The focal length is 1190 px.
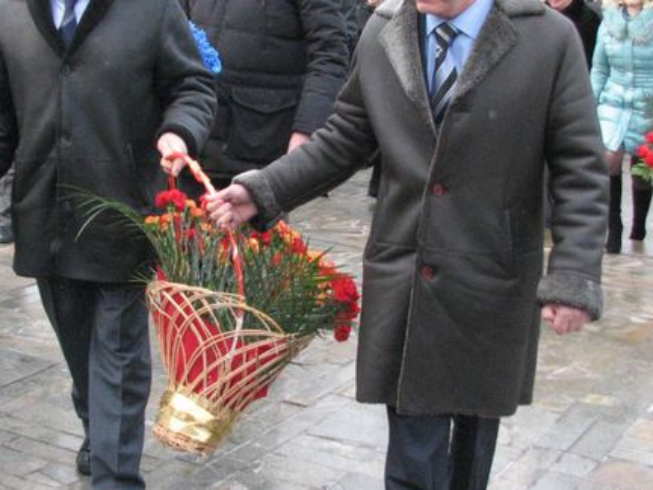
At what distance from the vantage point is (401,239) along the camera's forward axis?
3.40 meters

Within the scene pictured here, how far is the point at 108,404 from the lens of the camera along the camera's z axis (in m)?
4.06

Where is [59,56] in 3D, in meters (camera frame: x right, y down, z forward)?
(-0.90, -0.63, 4.00)

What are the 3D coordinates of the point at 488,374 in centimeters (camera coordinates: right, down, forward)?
(46, 36, 340)

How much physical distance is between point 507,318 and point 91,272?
4.78 ft

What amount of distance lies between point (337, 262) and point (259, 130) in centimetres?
295

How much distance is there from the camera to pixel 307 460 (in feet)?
15.7

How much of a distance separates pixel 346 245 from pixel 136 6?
197 inches

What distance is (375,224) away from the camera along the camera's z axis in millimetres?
3509

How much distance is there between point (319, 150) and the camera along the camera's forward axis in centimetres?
371

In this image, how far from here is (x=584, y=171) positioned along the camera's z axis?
10.8ft

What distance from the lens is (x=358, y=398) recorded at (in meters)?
3.47

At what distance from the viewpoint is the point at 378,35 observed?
3491mm

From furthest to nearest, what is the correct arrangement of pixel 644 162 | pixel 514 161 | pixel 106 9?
pixel 644 162, pixel 106 9, pixel 514 161

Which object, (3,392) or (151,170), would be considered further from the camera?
(3,392)

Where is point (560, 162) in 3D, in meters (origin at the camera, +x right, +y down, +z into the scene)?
(0.65, -0.23, 3.34)

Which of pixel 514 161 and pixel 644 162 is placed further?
pixel 644 162

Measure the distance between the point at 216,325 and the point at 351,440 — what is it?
179cm

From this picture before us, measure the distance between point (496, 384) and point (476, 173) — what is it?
611mm

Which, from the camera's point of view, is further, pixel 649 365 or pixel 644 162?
pixel 644 162

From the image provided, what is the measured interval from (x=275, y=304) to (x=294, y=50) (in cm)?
233

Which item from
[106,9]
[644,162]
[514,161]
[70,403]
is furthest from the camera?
[644,162]

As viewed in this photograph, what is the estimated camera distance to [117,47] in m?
4.02
